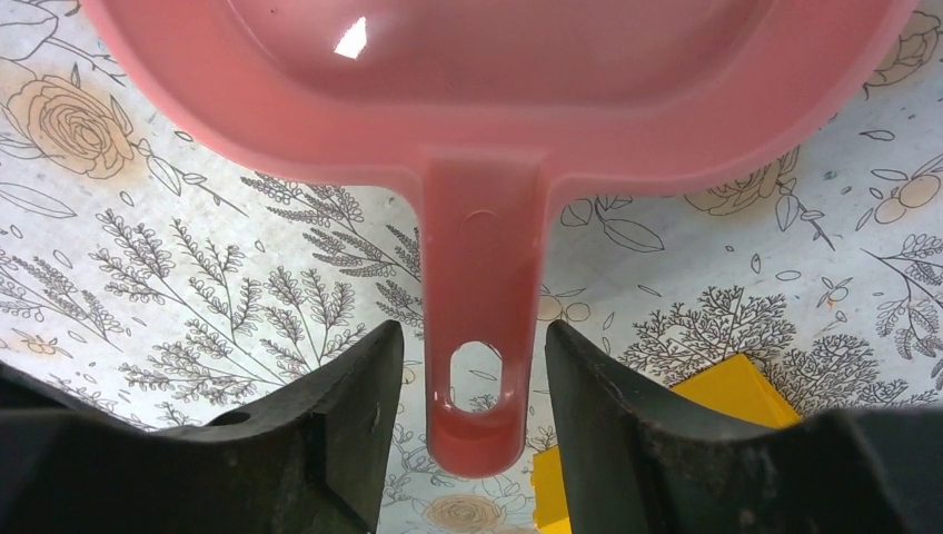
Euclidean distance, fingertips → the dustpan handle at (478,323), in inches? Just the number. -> 1.2
